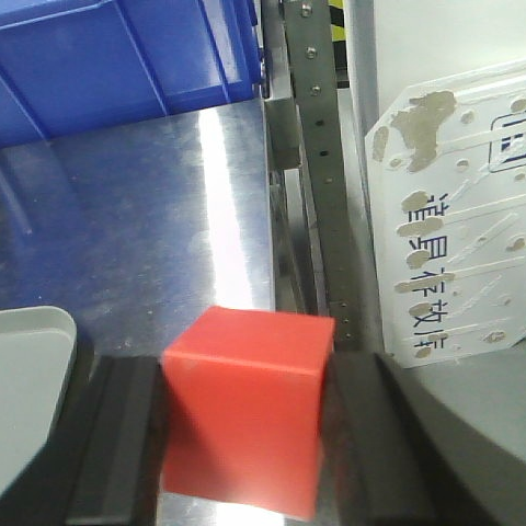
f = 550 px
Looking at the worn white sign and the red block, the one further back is the worn white sign.
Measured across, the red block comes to 31 millimeters.
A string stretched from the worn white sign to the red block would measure 854 millimeters.
